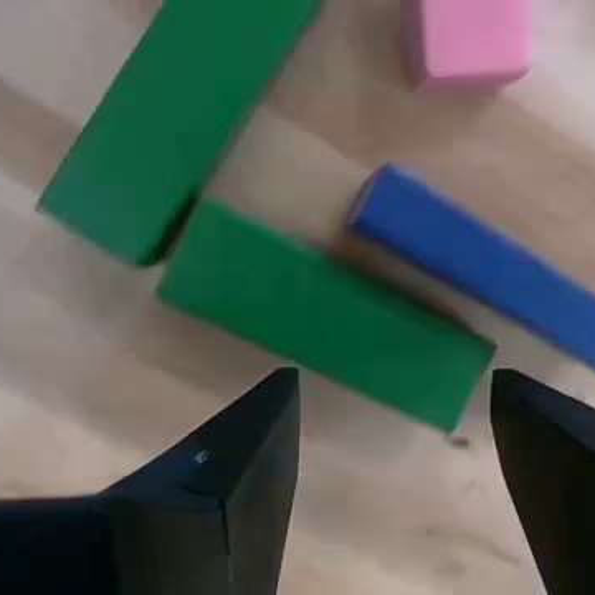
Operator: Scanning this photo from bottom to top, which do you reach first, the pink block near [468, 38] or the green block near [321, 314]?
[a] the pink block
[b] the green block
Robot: b
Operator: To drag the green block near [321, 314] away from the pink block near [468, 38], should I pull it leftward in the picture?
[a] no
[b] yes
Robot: b
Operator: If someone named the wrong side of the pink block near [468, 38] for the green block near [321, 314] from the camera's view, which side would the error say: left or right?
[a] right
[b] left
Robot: a
